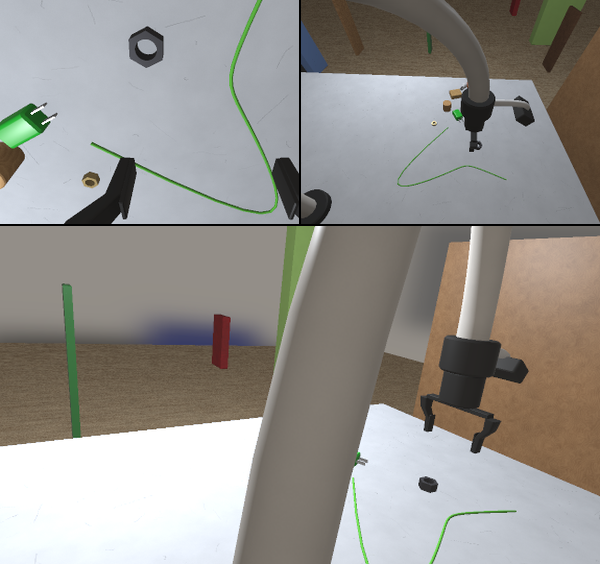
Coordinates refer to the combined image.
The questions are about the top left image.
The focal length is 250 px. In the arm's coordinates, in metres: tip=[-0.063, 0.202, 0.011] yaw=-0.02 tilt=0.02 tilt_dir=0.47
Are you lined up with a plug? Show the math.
Plug: at (23, 125)
Going straight down, the gripper lands at: (194, 77)
Gap right in the picture ≈ -0.148 m
Gap up in the picture ≈ -0.035 m
Picture right, in the arm's axes = (cos(yaw), sin(yaw)) = (cos(-0.02), sin(-0.02)) = (1.000, -0.020)
Picture up, in the arm's axes = (-sin(yaw), cos(yaw)) = (0.020, 1.000)
Move = gap right · picture right + gap up · picture up = -0.148 · (1.000, -0.020) + (-0.035) · (0.020, 1.000) = (-0.149, -0.032) m
New position = tip + move = (-0.063, 0.202) + (-0.149, -0.032) = (-0.212, 0.170) m
Distance to move = √((-0.149)² + (-0.032)²) = 0.152 m
Lined up (within 0.02 m)? 0.152 ≥ 0.02, so no
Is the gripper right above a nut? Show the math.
Nut: at (142, 56)
Going straight down, the gripper lands at: (194, 77)
Gap right in the picture ≈ -0.041 m
Gap up in the picture ≈ 0.022 m
Picture right, in the arm's axes = (cos(yaw), sin(yaw)) = (cos(-0.02), sin(-0.02)) = (1.000, -0.020)
Picture up, in the arm's axes = (-sin(yaw), cos(yaw)) = (0.020, 1.000)
Move = gap right · picture right + gap up · picture up = -0.041 · (1.000, -0.020) + 0.022 · (0.020, 1.000) = (-0.041, 0.023) m
New position = tip + move = (-0.063, 0.202) + (-0.041, 0.023) = (-0.104, 0.225) m
Distance to move = √((-0.041)² + 0.023²) = 0.047 m
Lined up (within 0.02 m)? 0.047 ≥ 0.02, so no
